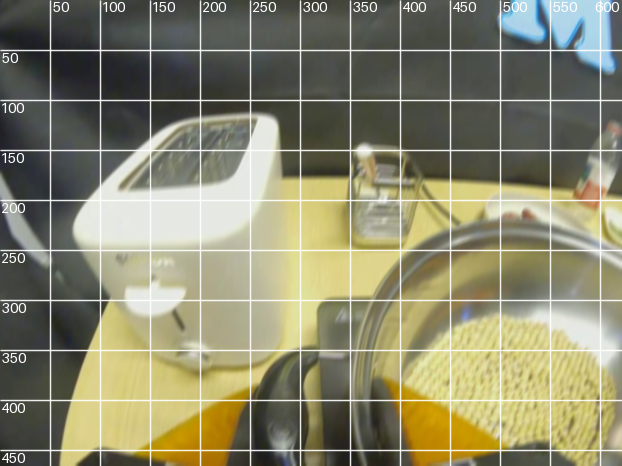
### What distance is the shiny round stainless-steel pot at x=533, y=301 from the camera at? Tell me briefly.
The depth is 22.2 centimetres.

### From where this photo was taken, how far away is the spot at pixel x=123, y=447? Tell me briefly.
17.9 centimetres, roughly.

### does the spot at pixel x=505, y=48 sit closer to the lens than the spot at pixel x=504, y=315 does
no

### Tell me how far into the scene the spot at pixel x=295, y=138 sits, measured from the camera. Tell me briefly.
Looks like 49.8 centimetres.

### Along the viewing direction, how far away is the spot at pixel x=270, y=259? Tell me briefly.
About 22.2 centimetres from the camera.

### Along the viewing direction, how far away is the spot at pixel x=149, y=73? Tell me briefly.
It's roughly 37.3 centimetres from the lens.

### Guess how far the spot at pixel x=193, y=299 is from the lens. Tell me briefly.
Close to 18.6 centimetres.

